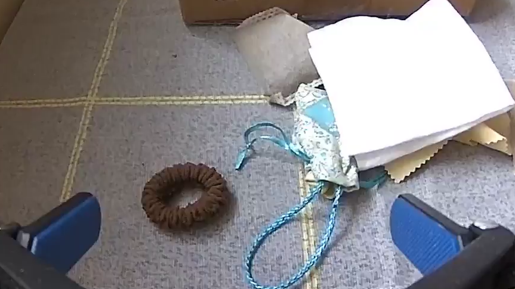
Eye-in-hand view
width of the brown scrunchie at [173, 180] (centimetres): 5
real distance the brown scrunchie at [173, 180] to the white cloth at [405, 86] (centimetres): 15
